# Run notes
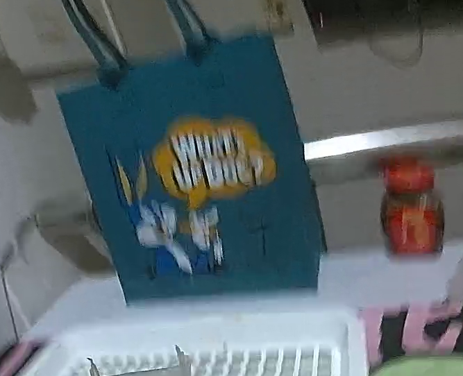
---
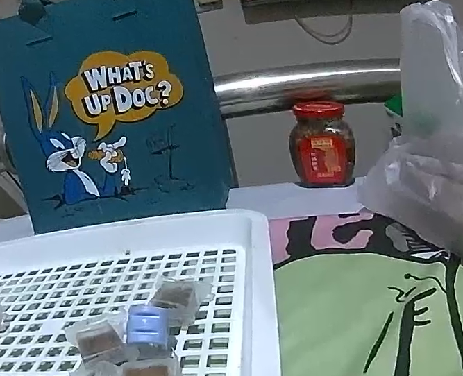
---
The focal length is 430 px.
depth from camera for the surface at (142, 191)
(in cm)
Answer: 51.1 cm
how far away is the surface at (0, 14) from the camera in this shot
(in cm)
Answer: 80.6 cm
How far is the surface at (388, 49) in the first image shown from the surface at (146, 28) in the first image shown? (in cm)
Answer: 85.3 cm
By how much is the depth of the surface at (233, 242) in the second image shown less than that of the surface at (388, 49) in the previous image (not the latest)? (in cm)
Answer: 109.2 cm
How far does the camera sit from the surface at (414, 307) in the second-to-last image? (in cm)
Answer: 38.4 cm
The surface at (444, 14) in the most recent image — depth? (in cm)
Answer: 28.5 cm
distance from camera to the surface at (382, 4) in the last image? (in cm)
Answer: 149.0 cm
